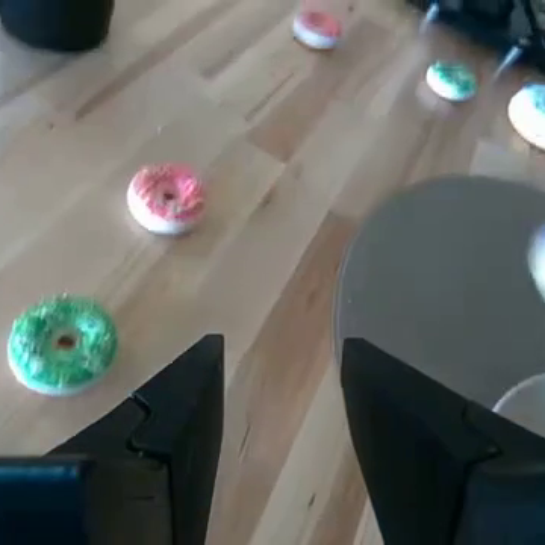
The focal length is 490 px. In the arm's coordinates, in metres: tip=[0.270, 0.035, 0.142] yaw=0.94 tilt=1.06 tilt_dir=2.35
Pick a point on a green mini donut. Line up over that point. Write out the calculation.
Green mini donut: pixel (61, 347)
Spot straight below the gripper: (186, 516)
Error right in the image ≈ -0.067 m
Error up in the image ≈ 0.065 m
Image right, in the arm's axes = (cos(yaw), sin(yaw)) = (cos(0.94), sin(0.94)) = (0.590, 0.808)
Image up, in the arm's axes = (-sin(yaw), cos(yaw)) = (-0.808, 0.590)
Move = error right × image right + error up × image up = -0.067 × (0.590, 0.808) + 0.065 × (-0.808, 0.590) = (-0.092, -0.016) m
New position = tip + move = (0.270, 0.035) + (-0.092, -0.016) = (0.178, 0.019) m
Distance to move = √((-0.092)² + (-0.016)²) = 0.093 m
Already lined up (within 0.02 m)? 0.093 ≥ 0.02, so no
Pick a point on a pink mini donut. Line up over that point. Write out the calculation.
Pink mini donut: pixel (165, 191)
Spot straight below the gripper: (186, 516)
Error right in the image ≈ -0.032 m
Error up in the image ≈ 0.172 m
Image right, in the arm's axes = (cos(yaw), sin(yaw)) = (cos(0.94), sin(0.94)) = (0.590, 0.808)
Image up, in the arm's axes = (-sin(yaw), cos(yaw)) = (-0.808, 0.590)
Move = error right × image right + error up × image up = -0.032 × (0.590, 0.808) + 0.172 × (-0.808, 0.590) = (-0.158, 0.076) m
New position = tip + move = (0.270, 0.035) + (-0.158, 0.076) = (0.112, 0.111) m
Distance to move = √((-0.158)² + 0.076²) = 0.175 m
Already lined up (within 0.02 m)? 0.175 ≥ 0.02, so no
